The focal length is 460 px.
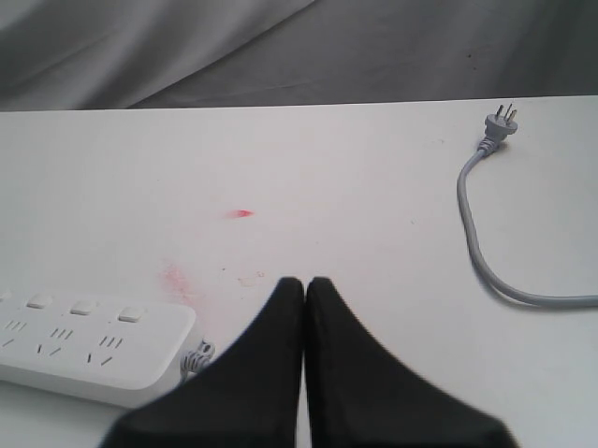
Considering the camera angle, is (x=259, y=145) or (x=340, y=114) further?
(x=340, y=114)

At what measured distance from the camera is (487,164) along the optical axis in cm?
50.5

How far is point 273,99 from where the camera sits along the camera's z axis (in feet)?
4.232

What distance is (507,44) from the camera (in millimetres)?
1098

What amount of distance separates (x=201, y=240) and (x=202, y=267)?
43 millimetres

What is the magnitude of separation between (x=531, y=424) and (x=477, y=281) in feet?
0.388

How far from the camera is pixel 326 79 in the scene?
4.036 feet

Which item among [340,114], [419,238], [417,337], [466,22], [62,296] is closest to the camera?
[417,337]

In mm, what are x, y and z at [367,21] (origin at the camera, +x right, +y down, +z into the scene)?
(169, -502, 1127)

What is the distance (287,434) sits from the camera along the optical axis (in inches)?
2.14

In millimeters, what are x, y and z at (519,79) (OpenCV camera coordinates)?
(545, -356, 1136)

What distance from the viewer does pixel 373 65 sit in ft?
3.918

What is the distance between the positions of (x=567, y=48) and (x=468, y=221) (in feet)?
2.940

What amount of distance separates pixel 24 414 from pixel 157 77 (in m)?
1.145

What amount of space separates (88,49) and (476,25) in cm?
102.9

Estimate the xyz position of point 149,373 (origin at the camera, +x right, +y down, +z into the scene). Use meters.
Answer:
(-0.093, 0.093, 0.293)

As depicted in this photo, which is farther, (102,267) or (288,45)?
(288,45)

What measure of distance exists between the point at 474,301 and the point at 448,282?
0.026m

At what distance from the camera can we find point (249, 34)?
1.181 m

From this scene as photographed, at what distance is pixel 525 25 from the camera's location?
1066mm

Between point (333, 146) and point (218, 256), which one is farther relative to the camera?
point (333, 146)

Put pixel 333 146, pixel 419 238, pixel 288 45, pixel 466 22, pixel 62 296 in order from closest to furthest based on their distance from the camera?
1. pixel 62 296
2. pixel 419 238
3. pixel 333 146
4. pixel 466 22
5. pixel 288 45

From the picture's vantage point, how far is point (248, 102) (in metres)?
1.310
